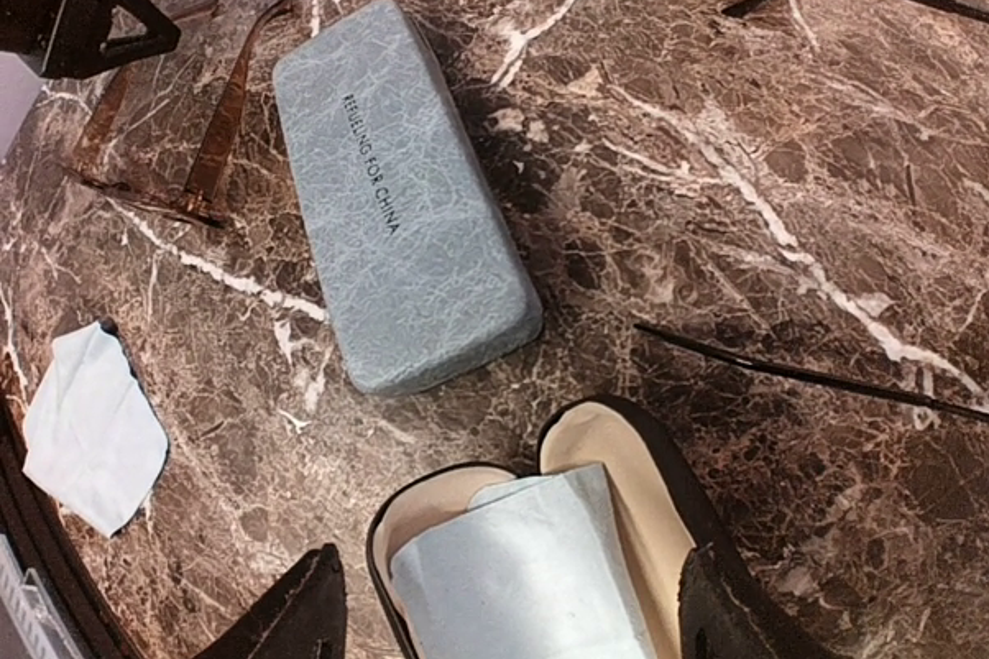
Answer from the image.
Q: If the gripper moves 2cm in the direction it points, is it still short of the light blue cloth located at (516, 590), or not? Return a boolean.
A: True
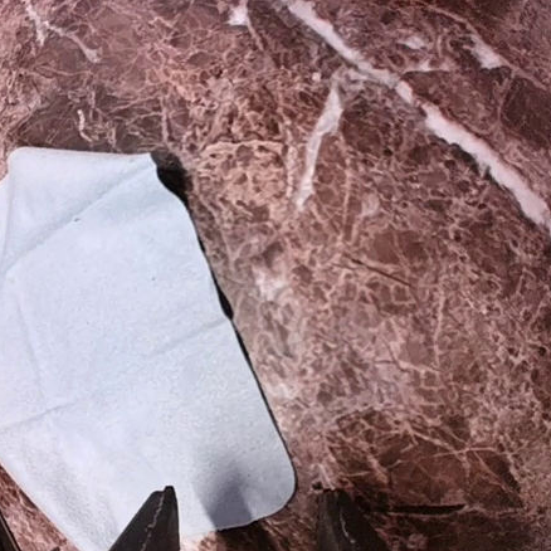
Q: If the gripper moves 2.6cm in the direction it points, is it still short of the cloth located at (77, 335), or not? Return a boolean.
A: True
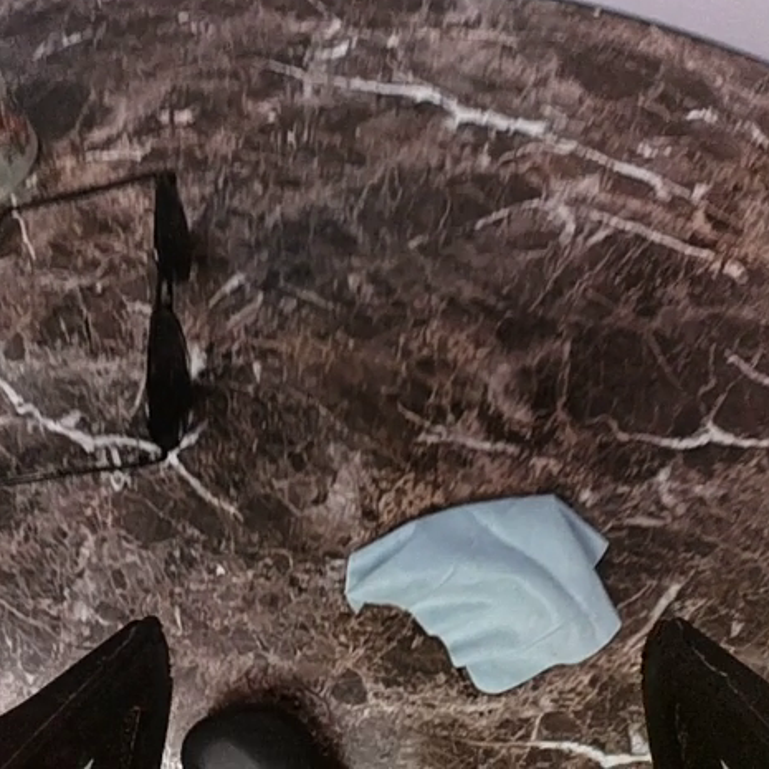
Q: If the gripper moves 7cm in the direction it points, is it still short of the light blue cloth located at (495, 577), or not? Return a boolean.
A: True
